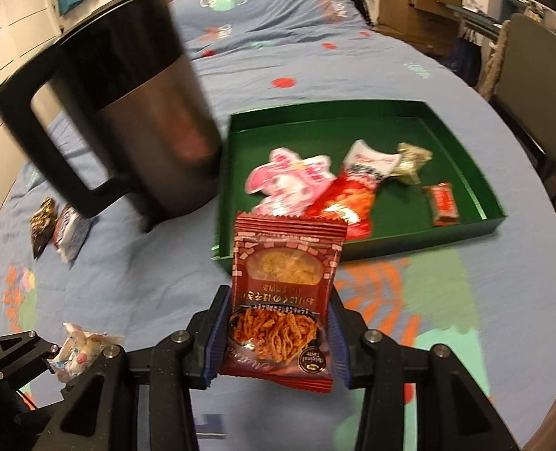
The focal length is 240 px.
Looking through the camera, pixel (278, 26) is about 26.9in away.
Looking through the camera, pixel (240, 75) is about 17.2in away.
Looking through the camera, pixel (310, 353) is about 3.8in away.
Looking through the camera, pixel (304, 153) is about 11.0in away.
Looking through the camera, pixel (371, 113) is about 12.0in away.
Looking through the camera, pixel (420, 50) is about 41.3in away.
